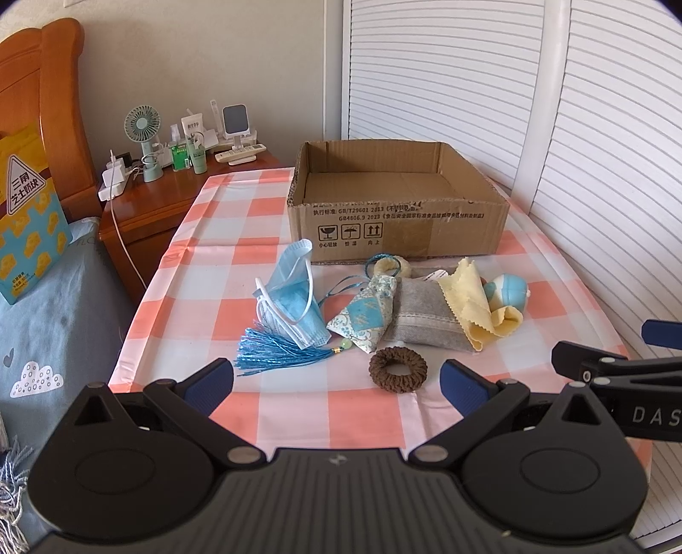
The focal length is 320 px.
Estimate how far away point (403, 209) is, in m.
0.319
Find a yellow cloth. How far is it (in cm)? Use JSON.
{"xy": [463, 289], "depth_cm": 27.5}
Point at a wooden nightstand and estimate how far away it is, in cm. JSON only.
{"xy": [150, 210], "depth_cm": 59.4}
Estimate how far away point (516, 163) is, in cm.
52.2
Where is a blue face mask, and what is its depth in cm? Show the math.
Location: (287, 310)
Opposite edges: (280, 257), (298, 346)
Span in the image = √((298 − 280)² + (346 − 257)²) = 91 px
Real span ≈ 7.8 cm
Depth = focal length × real span / span in the image = 320 × 7.8 / 91 = 27.4 cm
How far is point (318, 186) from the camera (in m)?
0.489
